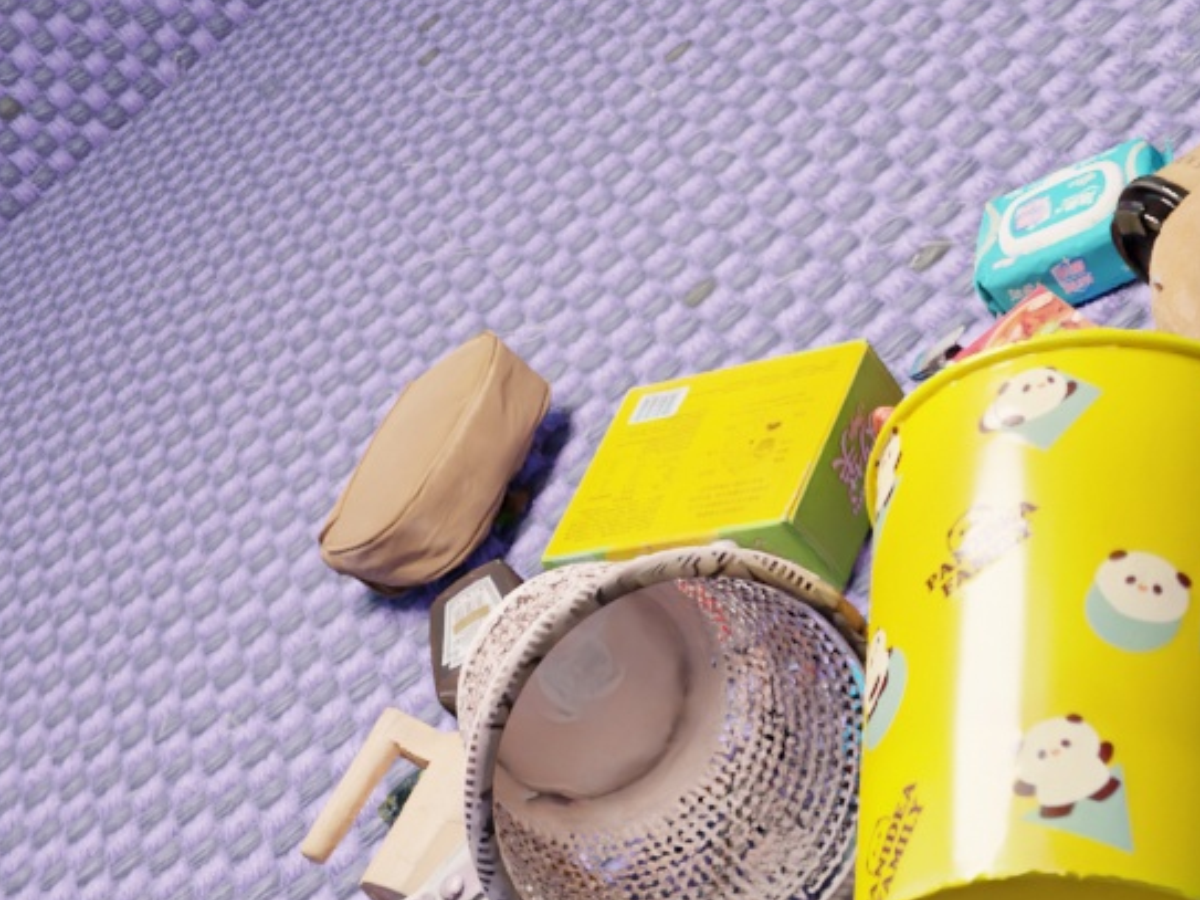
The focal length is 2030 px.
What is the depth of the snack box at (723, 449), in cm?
128.7
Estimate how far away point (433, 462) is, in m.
1.439
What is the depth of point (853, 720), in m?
1.091
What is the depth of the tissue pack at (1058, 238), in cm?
127.2
